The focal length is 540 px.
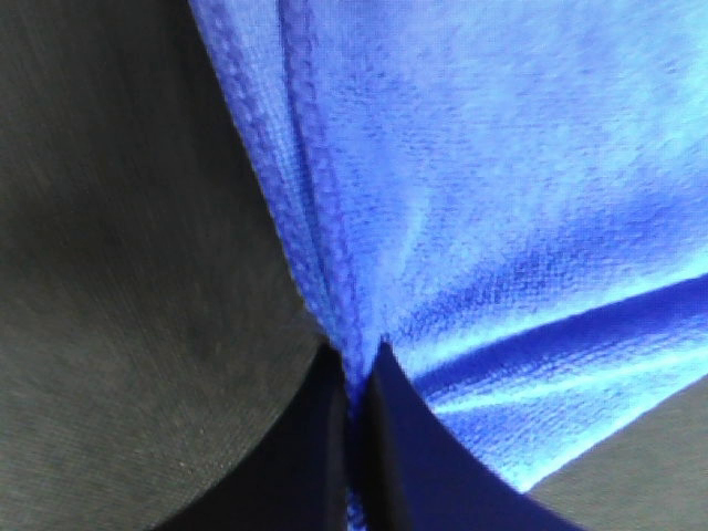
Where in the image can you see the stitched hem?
[320, 188]

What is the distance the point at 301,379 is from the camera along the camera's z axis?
149 mm

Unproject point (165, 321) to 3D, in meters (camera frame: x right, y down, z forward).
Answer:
(-0.045, 0.019, 0.131)

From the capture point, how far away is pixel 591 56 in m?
0.129

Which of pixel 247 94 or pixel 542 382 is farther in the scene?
pixel 542 382

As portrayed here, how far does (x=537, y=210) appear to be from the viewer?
5.65 inches

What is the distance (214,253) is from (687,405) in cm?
17.2

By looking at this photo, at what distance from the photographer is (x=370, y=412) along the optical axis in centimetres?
9.1

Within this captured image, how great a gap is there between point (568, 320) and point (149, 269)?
116 mm

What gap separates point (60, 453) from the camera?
0.467 ft

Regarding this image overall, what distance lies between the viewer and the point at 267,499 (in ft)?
0.212

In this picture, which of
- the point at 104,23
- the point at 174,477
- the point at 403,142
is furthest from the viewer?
the point at 174,477

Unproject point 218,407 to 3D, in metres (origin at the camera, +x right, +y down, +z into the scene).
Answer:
(-0.036, 0.045, 0.147)

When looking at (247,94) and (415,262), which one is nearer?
(247,94)

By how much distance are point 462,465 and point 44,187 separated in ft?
0.311

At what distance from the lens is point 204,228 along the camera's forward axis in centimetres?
12.3

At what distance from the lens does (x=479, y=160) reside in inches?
5.20
